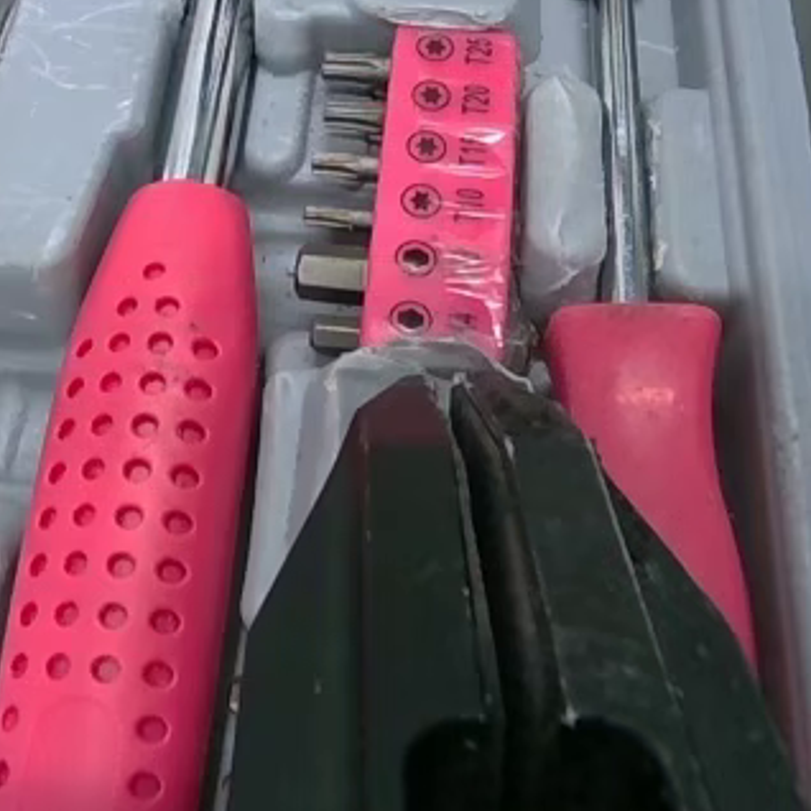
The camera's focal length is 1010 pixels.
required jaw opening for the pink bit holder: 16 millimeters
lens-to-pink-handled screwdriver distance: 101 millimeters
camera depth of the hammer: 98 millimeters
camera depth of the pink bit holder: 116 millimeters
